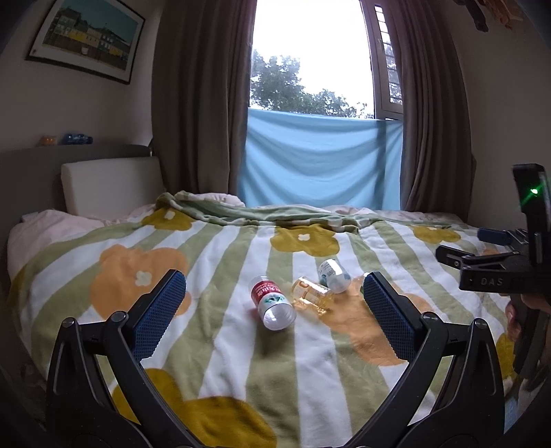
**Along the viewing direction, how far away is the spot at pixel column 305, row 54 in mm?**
The camera is 1101 millimeters from the spot at pixel column 305, row 54.

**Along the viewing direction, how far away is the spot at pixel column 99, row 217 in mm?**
The camera is 658 millimeters from the spot at pixel column 99, row 217.

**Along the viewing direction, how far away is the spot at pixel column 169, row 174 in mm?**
The camera is 1119 millimeters from the spot at pixel column 169, row 174.

